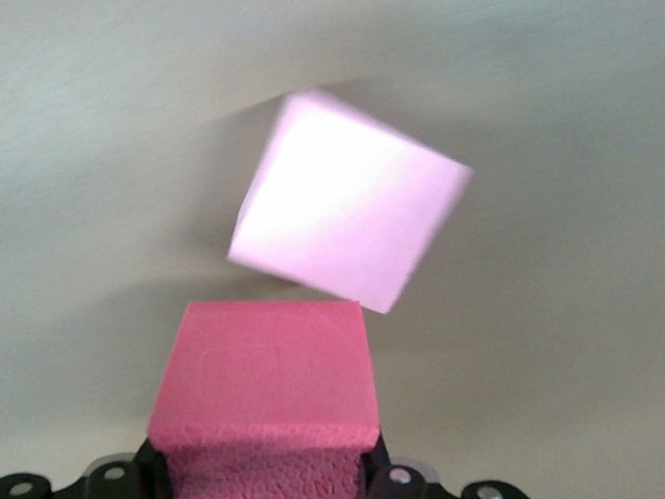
- Check whether the width of the pink block seen at <348, 201> is under 9 cm.
- yes
- What's the depth to the pink block seen at <348, 201>?
- From the viewpoint of this photo, the pink block seen at <348, 201> is 16.5 cm away.
